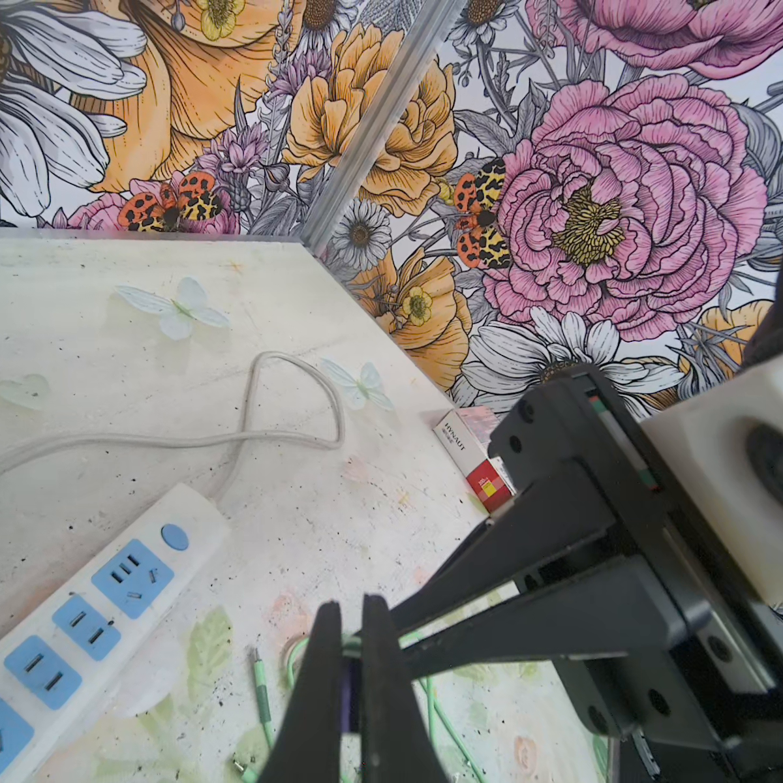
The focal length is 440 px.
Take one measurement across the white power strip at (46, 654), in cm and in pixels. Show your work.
Actual size ≈ 5.3 cm
Endpoints: (19, 623), (92, 705)
Apparent size = sqrt((92 - 19)^2 + (705 - 623)^2) = 110 px
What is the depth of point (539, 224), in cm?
68.1
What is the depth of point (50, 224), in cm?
48.9
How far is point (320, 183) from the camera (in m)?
0.796
